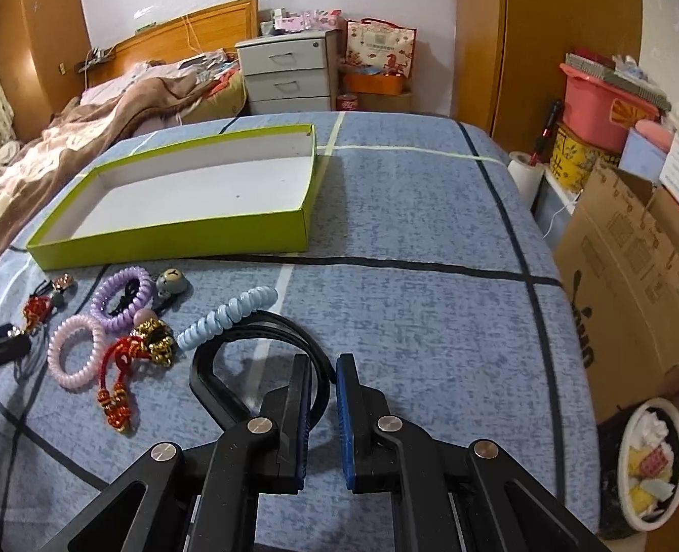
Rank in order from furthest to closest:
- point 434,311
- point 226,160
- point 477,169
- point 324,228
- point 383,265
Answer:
point 226,160, point 477,169, point 324,228, point 383,265, point 434,311

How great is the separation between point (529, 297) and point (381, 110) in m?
1.534

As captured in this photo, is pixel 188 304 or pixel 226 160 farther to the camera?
pixel 226 160

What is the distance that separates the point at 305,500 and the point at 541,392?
0.125 meters

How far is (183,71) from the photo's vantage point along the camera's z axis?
1.171 m

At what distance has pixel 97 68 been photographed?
134.7cm

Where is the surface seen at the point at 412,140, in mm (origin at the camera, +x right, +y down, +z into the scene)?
(82, -150, 317)

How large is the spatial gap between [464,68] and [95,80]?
242.5 centimetres

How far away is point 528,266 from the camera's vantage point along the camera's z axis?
0.186m

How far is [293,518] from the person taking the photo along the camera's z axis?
0.098m

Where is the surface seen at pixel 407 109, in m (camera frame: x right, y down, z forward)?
(0.359, -0.860, 1.422)

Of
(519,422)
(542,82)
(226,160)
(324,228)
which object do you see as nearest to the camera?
(519,422)

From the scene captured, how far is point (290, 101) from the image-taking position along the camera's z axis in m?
1.244

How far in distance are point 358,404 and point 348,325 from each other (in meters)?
0.081

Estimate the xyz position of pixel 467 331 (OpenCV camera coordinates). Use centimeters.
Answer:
(6.9, 2.9, 15.6)

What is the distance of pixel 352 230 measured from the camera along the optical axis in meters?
0.214

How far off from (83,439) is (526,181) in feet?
3.764

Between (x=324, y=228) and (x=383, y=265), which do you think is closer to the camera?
(x=383, y=265)

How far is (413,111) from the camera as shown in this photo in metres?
1.605

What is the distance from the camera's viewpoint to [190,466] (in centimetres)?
5.8

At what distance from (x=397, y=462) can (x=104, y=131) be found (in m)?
1.094

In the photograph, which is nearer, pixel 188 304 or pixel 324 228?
pixel 188 304

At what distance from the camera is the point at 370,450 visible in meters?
0.067
